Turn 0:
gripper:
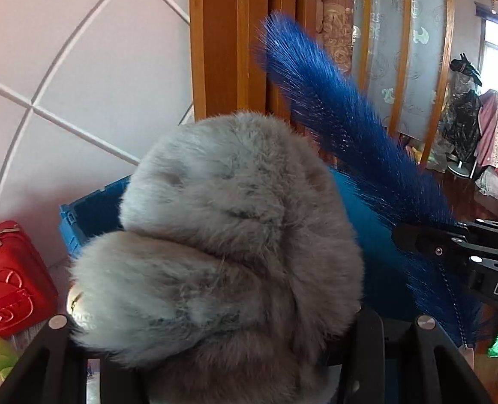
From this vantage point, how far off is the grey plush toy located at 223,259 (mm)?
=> 72 mm
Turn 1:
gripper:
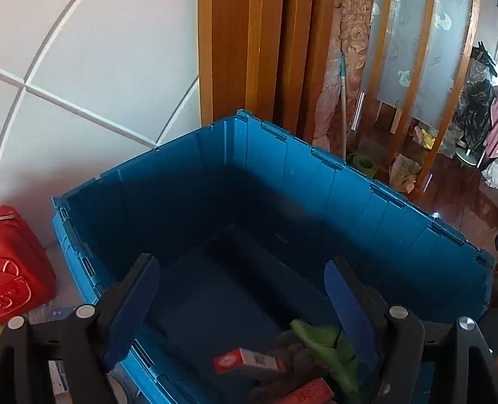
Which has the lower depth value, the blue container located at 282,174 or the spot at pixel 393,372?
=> the spot at pixel 393,372
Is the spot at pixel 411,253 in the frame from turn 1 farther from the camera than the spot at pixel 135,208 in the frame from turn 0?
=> yep
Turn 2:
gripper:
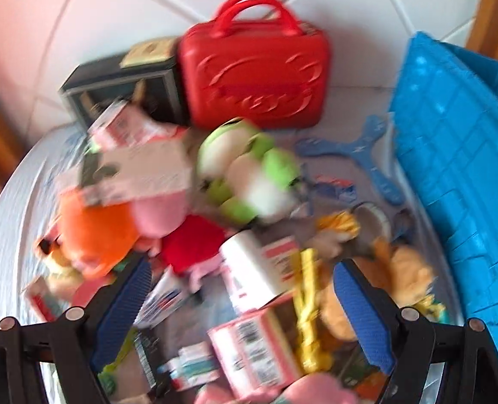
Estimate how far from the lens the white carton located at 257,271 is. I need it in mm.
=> 329 mm
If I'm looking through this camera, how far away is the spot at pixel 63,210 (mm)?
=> 280 mm
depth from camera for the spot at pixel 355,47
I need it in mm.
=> 592 mm
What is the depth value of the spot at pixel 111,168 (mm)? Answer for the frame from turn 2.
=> 287 mm
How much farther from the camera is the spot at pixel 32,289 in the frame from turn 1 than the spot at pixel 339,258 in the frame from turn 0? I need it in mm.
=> 329 mm
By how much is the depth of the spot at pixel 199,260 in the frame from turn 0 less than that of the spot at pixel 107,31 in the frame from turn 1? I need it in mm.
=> 364 mm
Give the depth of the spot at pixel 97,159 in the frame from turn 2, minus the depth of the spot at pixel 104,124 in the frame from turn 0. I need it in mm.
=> -287 mm
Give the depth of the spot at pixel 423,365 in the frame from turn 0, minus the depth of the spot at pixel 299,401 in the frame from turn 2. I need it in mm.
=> -190 mm
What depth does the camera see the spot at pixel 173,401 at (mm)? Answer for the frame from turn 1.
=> 164 mm
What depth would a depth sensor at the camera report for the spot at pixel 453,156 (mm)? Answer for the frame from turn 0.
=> 2693 mm
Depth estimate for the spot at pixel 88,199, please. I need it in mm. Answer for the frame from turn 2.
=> 271 mm
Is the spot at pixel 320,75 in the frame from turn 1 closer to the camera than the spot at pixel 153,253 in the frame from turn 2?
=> nope
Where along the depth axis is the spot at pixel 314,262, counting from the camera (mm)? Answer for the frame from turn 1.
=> 544 mm
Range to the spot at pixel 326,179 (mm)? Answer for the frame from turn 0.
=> 91 mm
